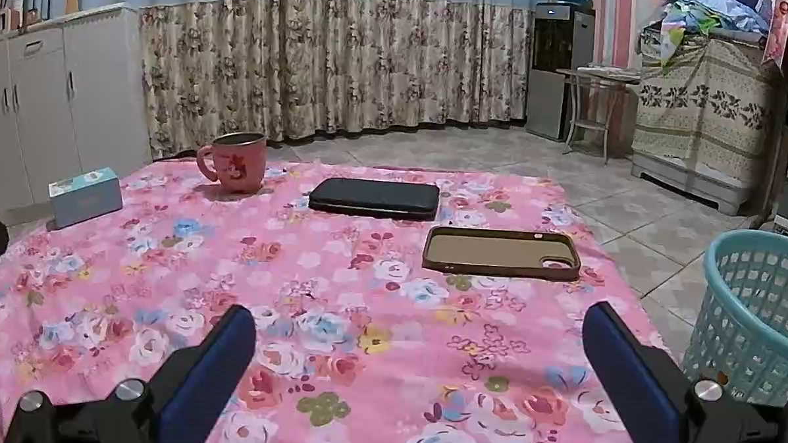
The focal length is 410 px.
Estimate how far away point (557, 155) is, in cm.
247.8
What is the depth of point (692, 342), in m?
0.328
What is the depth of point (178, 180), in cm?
55.4
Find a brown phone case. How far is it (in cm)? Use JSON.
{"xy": [453, 249], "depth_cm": 39.0}
